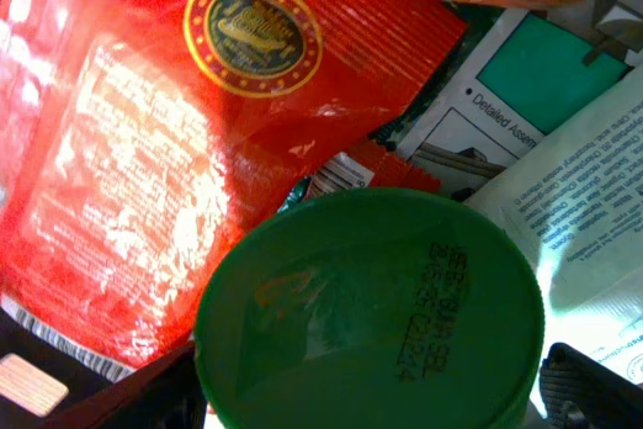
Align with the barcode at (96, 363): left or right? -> Left.
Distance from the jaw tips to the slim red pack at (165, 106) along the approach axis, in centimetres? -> 1.8 cm.
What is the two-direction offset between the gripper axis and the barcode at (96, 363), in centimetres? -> 8.5 cm to the left, 2.1 cm down.
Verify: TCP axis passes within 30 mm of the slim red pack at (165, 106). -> No.
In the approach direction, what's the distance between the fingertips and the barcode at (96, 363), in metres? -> 0.020 m.
